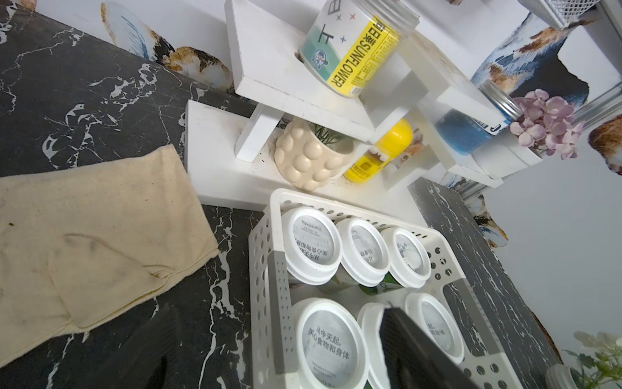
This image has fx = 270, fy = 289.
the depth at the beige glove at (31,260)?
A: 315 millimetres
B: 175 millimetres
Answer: B
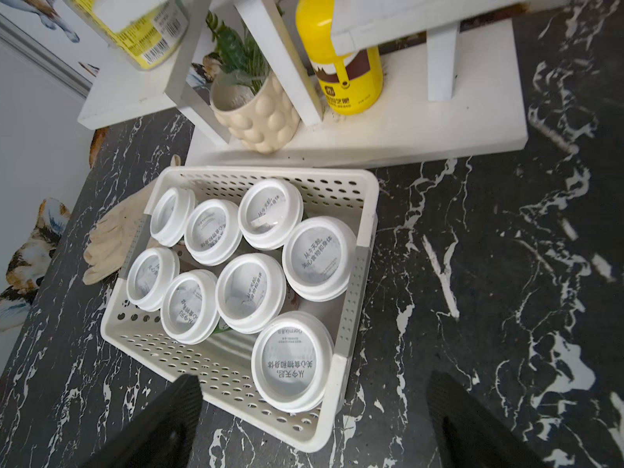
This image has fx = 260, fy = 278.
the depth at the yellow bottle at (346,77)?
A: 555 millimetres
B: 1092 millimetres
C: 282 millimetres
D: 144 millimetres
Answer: C
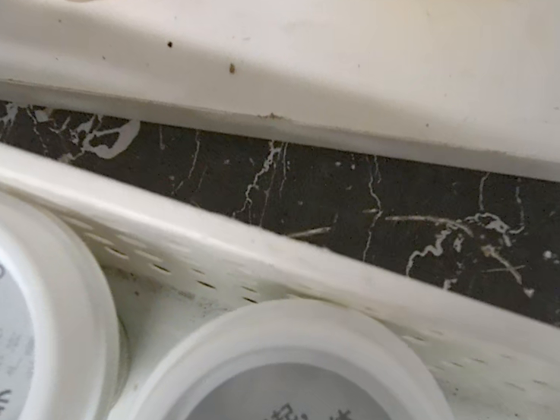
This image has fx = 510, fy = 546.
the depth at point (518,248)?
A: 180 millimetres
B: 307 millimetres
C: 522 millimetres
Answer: A
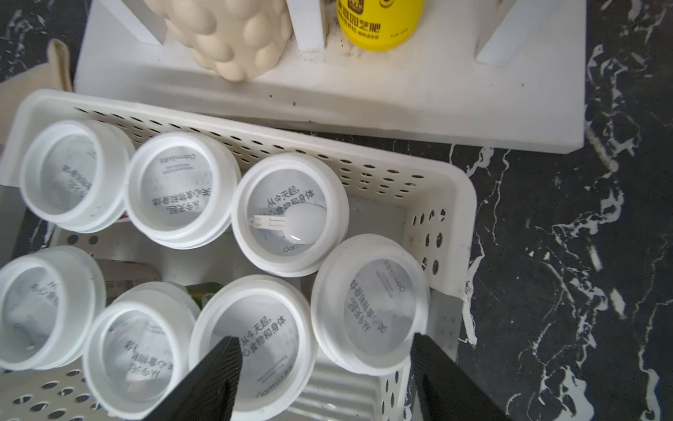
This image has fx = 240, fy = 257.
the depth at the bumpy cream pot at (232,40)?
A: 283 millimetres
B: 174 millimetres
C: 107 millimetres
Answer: B
